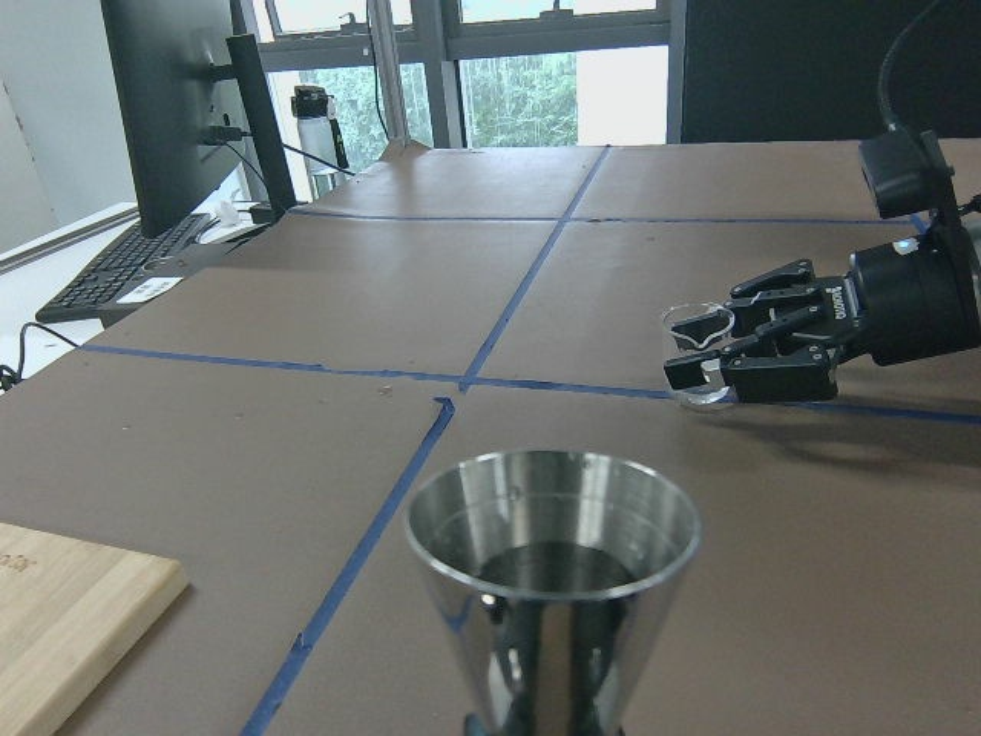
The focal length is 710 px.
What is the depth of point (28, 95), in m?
1.911
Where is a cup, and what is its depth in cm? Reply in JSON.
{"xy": [693, 328], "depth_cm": 50.4}
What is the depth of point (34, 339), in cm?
96.0
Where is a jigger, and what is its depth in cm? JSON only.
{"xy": [554, 552], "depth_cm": 21.6}
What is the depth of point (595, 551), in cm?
21.5
